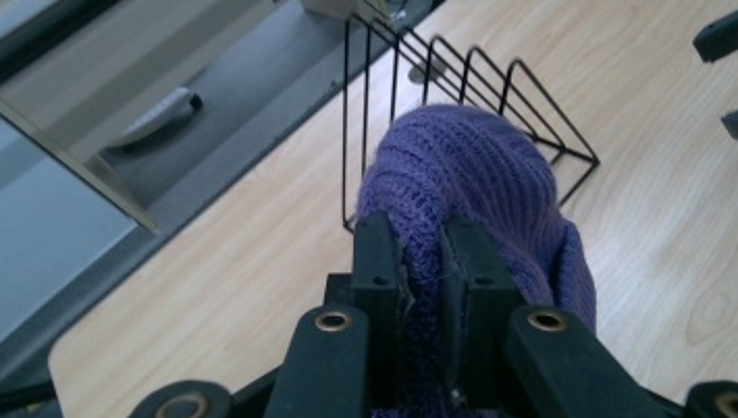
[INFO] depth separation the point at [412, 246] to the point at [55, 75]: 106.3 cm
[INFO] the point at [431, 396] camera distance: 9.0 cm
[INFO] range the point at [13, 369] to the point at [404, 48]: 155.2 cm
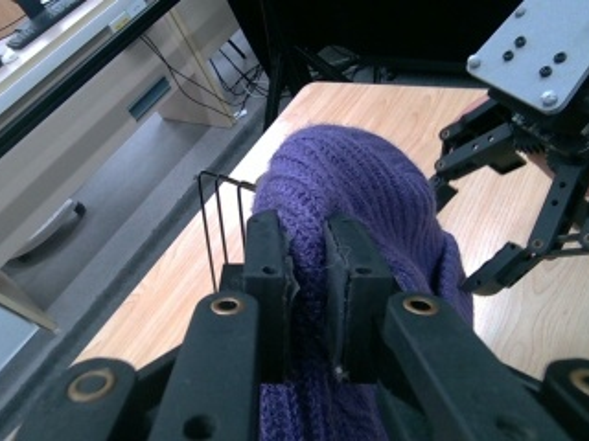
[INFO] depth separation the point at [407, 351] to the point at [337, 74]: 154.4 cm
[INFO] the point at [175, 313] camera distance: 52.4 cm
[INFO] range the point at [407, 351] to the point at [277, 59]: 161.5 cm
